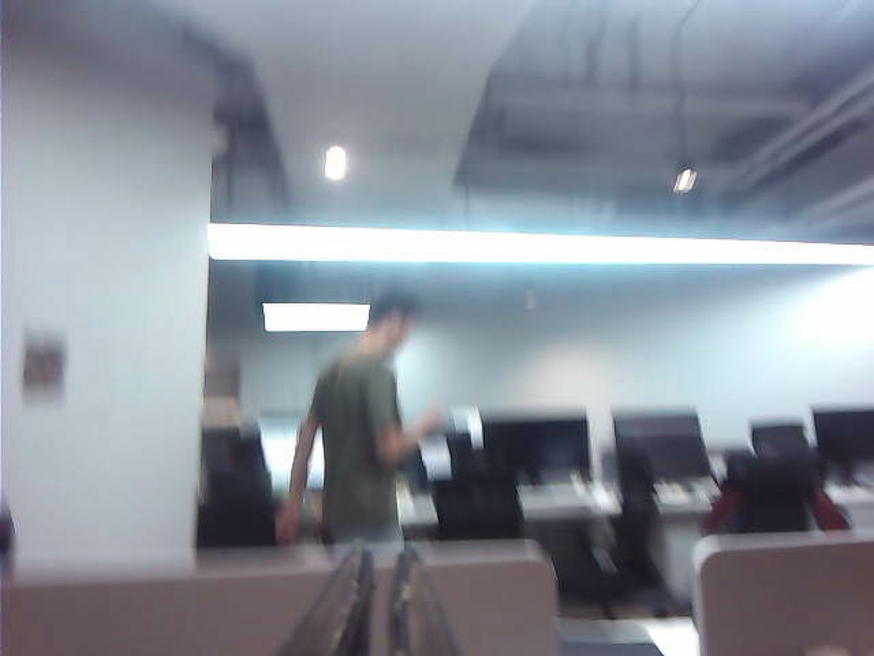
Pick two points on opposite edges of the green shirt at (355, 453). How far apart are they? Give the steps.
Real size ≈ 64.3 cm
Edge pixels: (355, 354), (355, 528)
Size in pixels = 528 − 354 = 174 px
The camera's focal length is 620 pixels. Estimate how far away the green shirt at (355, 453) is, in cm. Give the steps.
Distance from the camera = focal length × real size ÷ size in pixels = 620 × 64.3 ÷ 174 = 229.1 cm
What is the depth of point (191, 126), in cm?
264.7
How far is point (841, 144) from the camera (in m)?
3.945
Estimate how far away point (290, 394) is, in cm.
520.6
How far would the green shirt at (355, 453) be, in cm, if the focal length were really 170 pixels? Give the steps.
Distance from the camera = focal length × real size ÷ size in pixels = 170 × 64.3 ÷ 174 = 62.8 cm
